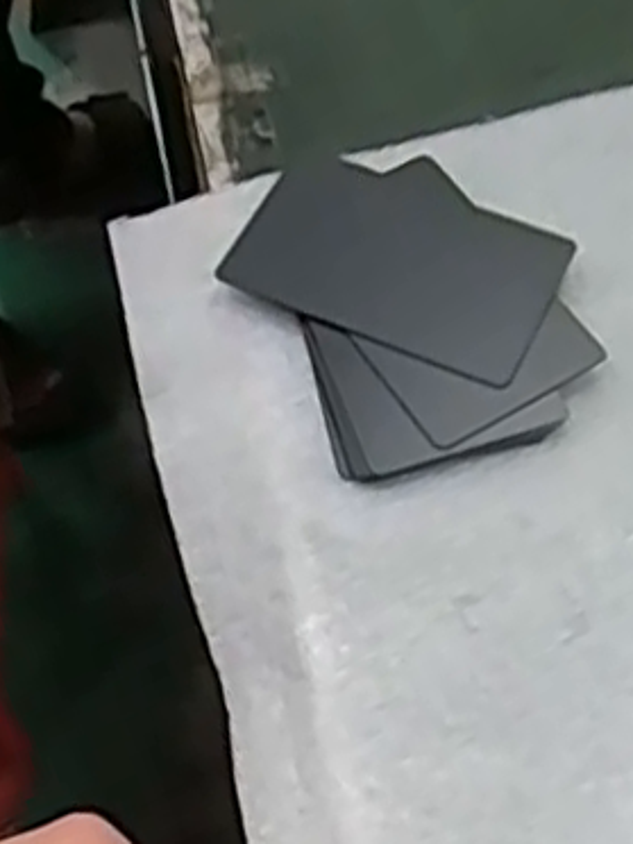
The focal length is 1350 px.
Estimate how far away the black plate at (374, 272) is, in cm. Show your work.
Edges: (264, 197), (548, 308)
Actual size ≈ 8.3 cm
Size in pixels = sqrt((548 - 264)^2 + (308 - 197)^2) = 305 px
Distance = focal length * actual size / size in pixels = 1350 * 8.3 / 305 = 36.7 cm
